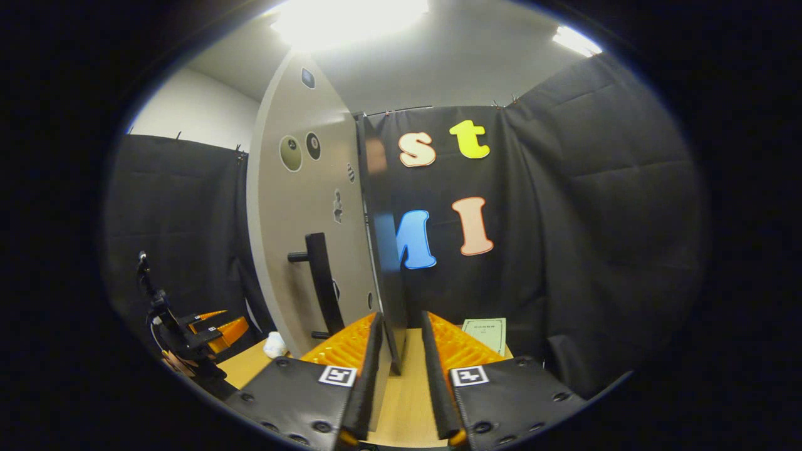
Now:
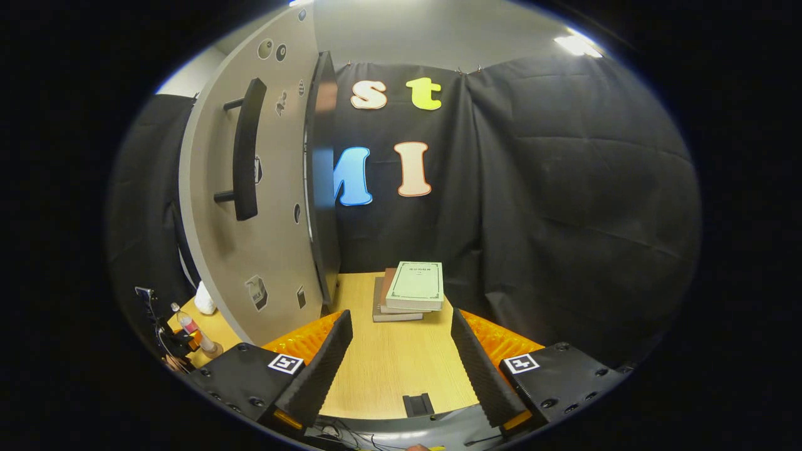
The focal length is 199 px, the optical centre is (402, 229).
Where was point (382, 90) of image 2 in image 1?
[428, 142]
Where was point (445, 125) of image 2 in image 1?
[497, 173]
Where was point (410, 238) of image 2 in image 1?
[477, 294]
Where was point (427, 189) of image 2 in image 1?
[489, 246]
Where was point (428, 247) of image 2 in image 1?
[493, 300]
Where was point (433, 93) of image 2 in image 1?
[479, 137]
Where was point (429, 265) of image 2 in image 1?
[493, 322]
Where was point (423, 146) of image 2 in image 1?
[480, 201]
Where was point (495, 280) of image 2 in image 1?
[557, 325]
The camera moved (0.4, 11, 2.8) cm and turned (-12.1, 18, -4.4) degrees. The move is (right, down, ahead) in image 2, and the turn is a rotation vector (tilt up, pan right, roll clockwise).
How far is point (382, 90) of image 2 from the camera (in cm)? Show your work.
Same point in image 1: (428, 142)
Lens distortion: too large to triangulate
Estimated depth ~ 72.3 cm
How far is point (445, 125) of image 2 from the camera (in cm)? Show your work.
Same point in image 1: (497, 173)
Lens distortion: too large to triangulate
Estimated depth ~ 77.4 cm
